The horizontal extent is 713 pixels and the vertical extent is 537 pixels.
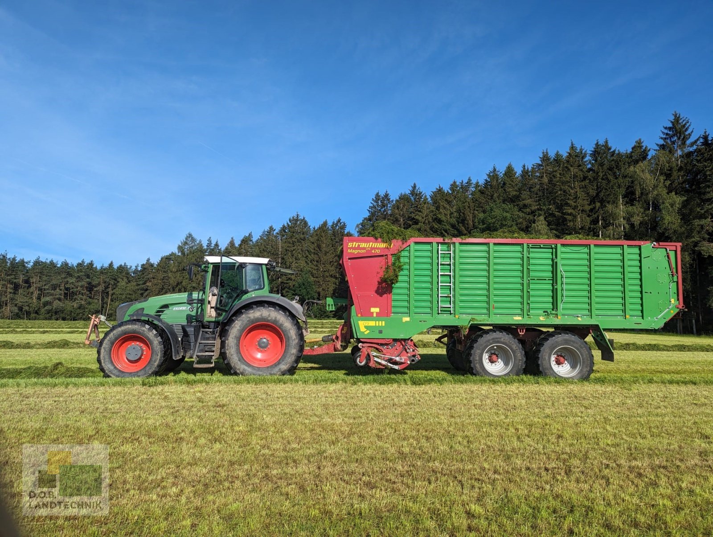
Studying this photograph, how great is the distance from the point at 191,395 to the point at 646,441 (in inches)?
260

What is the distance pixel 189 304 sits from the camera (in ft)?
36.0

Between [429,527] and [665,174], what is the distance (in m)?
50.6

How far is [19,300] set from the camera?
3137 inches

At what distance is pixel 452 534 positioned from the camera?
3340mm

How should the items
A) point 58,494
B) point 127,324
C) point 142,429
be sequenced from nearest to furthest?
point 58,494
point 142,429
point 127,324

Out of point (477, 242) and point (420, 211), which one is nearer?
point (477, 242)

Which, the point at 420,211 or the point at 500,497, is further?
the point at 420,211

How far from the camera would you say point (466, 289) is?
423 inches

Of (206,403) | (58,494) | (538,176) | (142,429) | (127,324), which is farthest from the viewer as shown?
(538,176)

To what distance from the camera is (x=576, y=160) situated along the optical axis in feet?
188

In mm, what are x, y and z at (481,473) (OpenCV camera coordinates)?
(1168, 1909, 4406)

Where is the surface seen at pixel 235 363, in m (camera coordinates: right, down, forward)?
(-2.59, 2.02, 10.09)

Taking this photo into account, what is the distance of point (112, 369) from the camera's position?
990cm

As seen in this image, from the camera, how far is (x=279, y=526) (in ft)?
11.1

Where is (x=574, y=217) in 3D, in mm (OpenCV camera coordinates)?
(22052, -5146, 47938)

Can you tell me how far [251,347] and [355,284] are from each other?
2695mm

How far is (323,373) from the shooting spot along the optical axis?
10.8 meters

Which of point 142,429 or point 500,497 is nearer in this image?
point 500,497

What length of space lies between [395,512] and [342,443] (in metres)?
1.66

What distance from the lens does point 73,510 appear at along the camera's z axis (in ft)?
11.9

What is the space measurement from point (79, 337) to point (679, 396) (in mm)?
26471

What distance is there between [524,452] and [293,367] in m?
6.05
